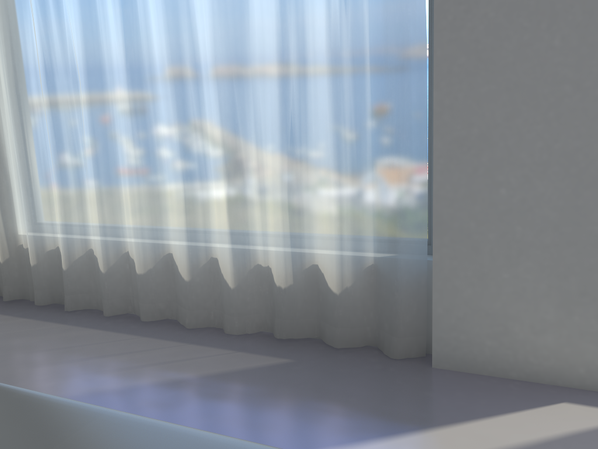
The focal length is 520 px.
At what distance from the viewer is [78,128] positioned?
3.29 m

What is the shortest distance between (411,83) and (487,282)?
3.18ft

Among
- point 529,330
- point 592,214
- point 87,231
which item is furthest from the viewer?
point 87,231

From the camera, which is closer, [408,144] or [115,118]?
[408,144]

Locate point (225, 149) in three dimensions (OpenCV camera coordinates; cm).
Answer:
(-40, -40, 281)

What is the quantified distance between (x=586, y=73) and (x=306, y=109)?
126cm

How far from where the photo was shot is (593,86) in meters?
2.04

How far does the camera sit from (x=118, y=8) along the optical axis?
294 cm

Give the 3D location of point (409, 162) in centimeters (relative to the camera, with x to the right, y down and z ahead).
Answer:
(52, -29, 244)

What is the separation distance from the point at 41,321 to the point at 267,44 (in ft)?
7.58

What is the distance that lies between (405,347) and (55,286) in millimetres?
2497

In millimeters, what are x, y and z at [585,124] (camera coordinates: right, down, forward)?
(1150, -400, 2080)

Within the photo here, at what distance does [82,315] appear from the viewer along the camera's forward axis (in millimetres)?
3478

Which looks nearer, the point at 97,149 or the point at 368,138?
the point at 368,138

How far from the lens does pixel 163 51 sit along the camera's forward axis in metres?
2.88

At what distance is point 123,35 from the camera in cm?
295

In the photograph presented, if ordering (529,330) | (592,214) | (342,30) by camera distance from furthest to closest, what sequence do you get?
1. (342,30)
2. (529,330)
3. (592,214)

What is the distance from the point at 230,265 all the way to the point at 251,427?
3.42ft

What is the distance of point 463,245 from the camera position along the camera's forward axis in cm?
236

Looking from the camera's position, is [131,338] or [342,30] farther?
[131,338]

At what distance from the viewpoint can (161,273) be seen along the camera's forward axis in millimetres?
3235

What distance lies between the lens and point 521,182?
221cm

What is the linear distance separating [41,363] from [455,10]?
2.68 metres
